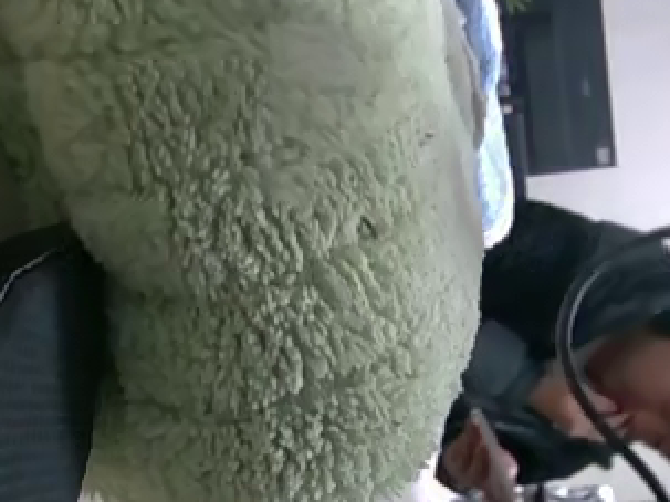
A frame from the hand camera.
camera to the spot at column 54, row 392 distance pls 7.7 cm or so.
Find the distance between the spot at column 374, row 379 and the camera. Approximately 8.9 cm.
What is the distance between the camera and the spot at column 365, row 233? Maybe 8.7 cm.
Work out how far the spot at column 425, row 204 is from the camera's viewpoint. I'd estimate 9.4 cm.
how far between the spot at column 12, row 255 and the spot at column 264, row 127 Close to 2.5 cm.
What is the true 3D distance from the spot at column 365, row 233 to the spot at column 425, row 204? 1.1 cm or so.
